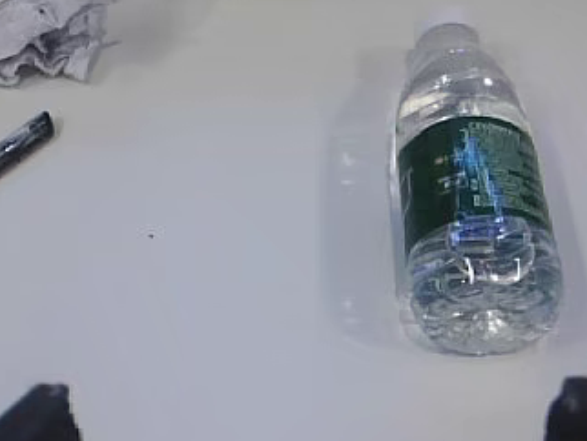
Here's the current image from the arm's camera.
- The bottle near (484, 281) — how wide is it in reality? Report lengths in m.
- The breadth of the bottle near (484, 281) is about 0.057 meters.
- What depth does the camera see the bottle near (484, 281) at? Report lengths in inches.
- The bottle near (484, 281) sits 13.3 inches from the camera.
